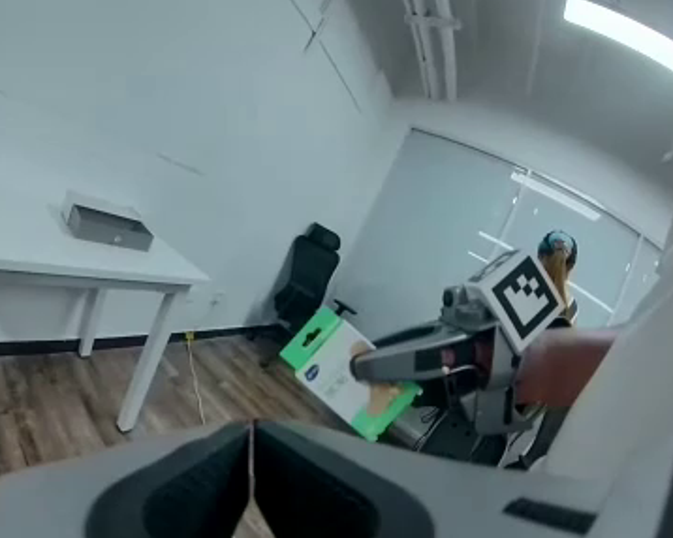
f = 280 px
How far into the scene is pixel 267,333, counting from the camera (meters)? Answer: about 2.473 meters
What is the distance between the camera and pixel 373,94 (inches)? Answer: about 90.4 inches
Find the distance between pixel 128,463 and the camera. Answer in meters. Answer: about 0.054 meters
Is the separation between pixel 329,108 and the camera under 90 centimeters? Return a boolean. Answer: false
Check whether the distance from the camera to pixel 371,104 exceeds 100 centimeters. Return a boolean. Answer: true
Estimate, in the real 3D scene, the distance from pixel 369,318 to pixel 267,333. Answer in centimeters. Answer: about 91.2 centimeters
